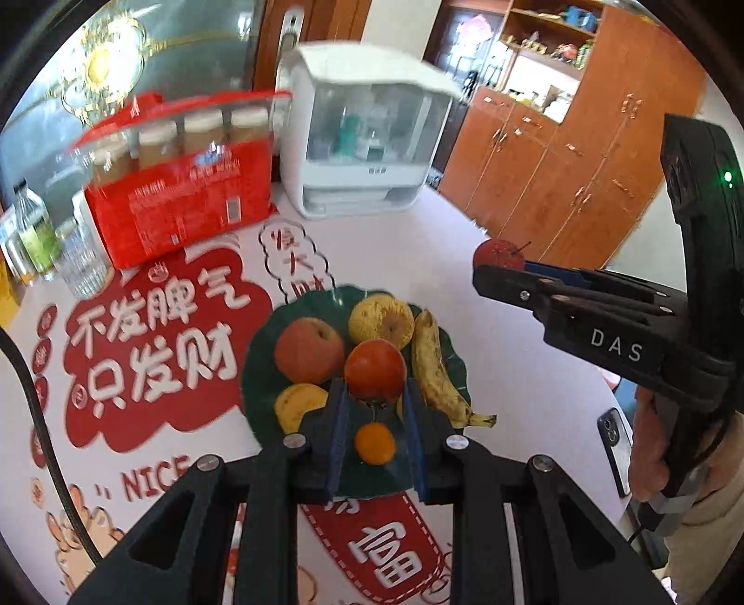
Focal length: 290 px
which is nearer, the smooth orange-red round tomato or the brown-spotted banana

The smooth orange-red round tomato.

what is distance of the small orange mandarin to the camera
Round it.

~23cm.

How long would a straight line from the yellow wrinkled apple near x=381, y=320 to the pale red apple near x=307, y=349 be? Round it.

~8cm.

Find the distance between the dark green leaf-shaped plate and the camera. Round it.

~28cm.

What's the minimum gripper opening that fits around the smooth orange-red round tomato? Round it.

~3cm.

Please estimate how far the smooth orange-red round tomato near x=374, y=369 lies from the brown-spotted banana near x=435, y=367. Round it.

~19cm.

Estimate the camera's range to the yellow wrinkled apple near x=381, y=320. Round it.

~29cm.

